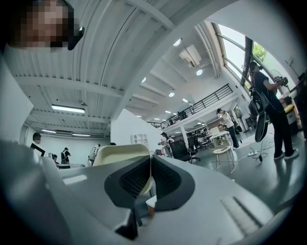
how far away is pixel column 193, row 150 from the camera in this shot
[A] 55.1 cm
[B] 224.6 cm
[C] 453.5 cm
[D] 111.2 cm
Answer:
[B] 224.6 cm
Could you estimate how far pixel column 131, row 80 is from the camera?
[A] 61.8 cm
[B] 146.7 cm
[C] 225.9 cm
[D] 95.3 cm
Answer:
[B] 146.7 cm
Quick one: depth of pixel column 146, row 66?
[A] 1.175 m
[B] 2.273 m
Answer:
[A] 1.175 m
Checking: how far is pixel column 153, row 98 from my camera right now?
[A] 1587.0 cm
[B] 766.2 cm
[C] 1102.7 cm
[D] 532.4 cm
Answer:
[B] 766.2 cm
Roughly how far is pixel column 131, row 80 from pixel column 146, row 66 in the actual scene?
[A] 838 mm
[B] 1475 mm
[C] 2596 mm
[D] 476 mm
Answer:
[D] 476 mm
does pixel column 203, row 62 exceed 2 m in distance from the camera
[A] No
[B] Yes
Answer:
[B] Yes
